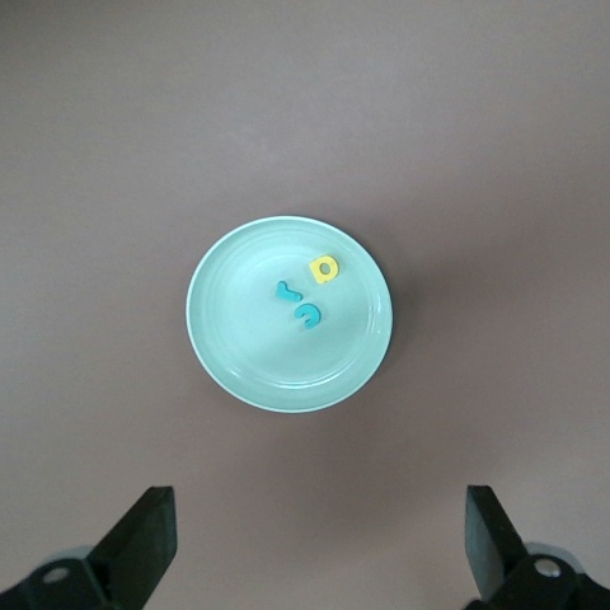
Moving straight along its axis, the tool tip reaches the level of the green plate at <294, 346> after 335 millimetres.
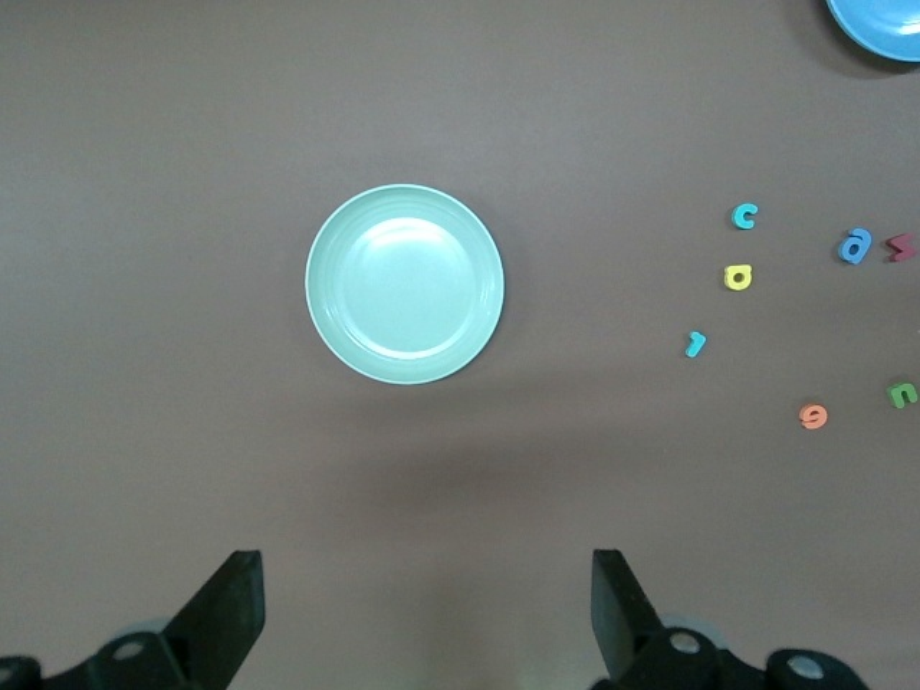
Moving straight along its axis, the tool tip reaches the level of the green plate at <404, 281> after 413 millimetres.
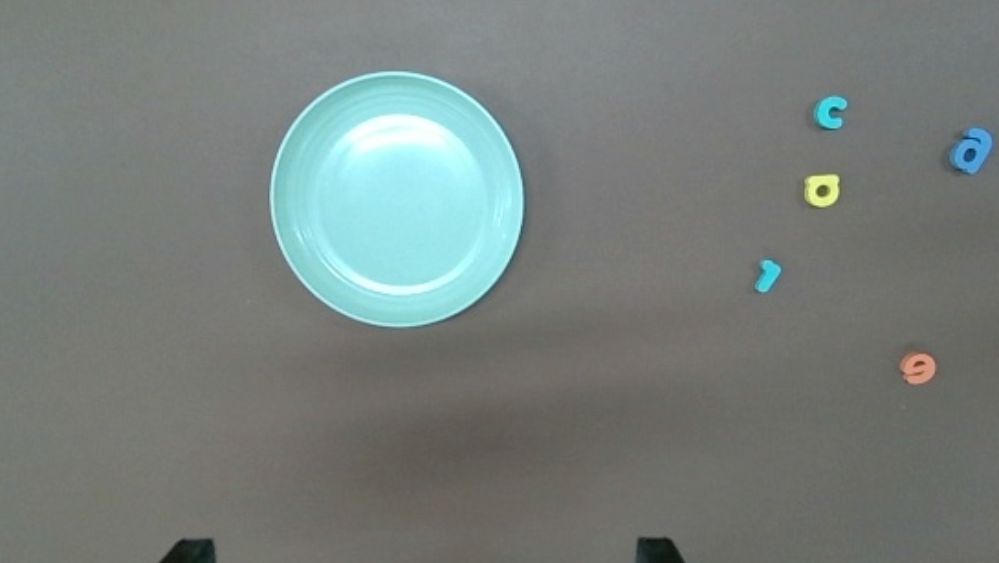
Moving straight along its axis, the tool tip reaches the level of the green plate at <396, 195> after 413 millimetres.
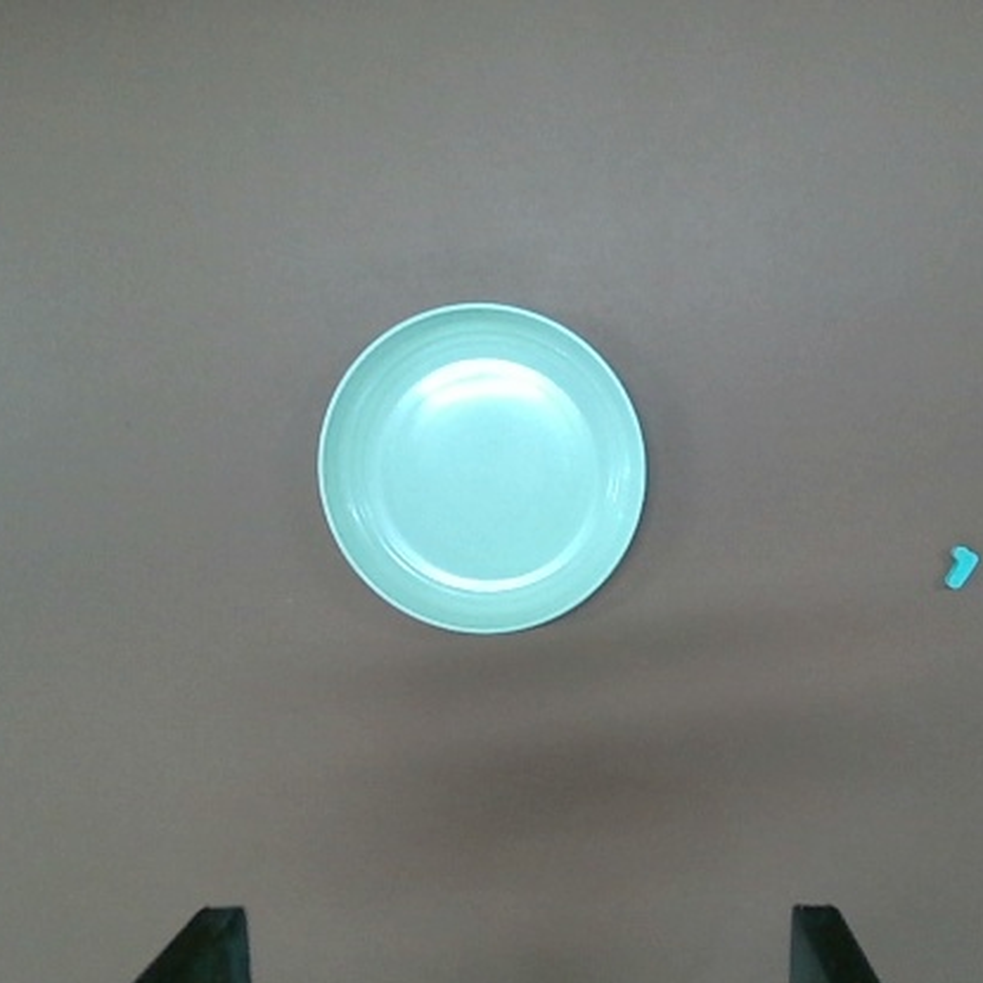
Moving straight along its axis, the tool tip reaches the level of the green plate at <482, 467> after 414 millimetres.
